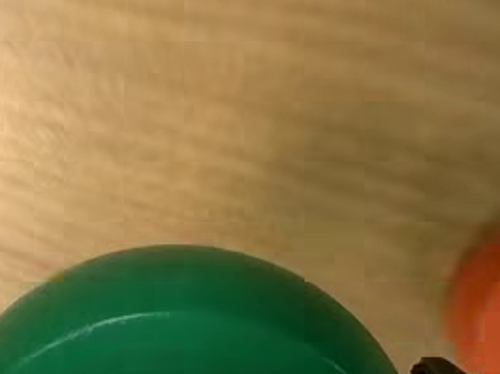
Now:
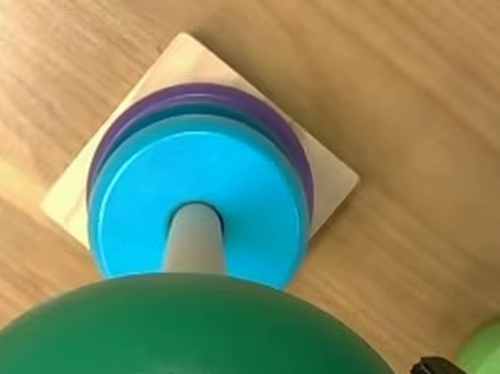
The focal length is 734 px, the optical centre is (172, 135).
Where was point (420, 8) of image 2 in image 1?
hidden
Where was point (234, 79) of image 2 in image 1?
out of view
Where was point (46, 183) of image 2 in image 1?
out of view
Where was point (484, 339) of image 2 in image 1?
out of view
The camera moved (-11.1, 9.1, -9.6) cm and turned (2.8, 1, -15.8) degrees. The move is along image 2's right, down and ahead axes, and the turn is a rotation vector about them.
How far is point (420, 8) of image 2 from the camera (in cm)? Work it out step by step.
Same point in image 1: hidden, so can't triangulate
Depth: about 27.5 cm
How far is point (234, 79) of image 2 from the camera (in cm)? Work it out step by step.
Same point in image 1: out of view, so can't triangulate
Depth: about 26.0 cm
